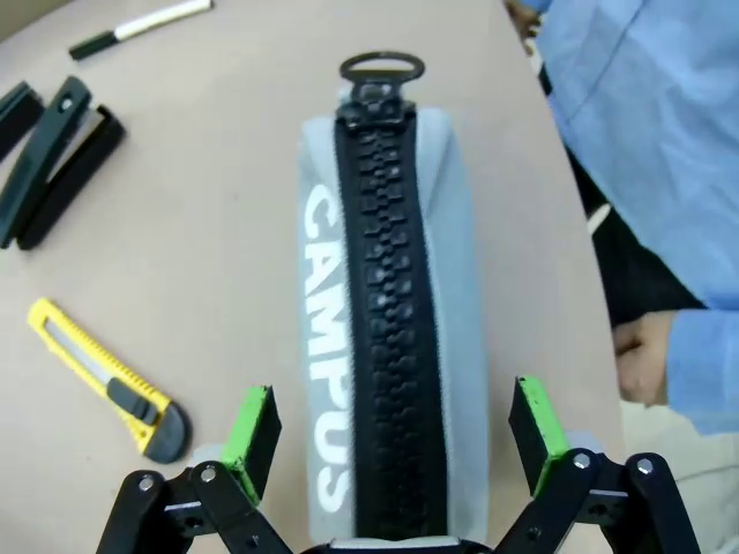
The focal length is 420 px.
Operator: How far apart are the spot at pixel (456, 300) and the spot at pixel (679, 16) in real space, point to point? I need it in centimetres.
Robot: 22
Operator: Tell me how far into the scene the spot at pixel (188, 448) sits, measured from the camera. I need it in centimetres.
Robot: 21
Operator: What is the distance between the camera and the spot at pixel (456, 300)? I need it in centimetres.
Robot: 14
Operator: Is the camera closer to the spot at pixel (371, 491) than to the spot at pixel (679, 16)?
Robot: yep
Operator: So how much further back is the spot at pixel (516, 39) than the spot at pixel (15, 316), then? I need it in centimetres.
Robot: 4
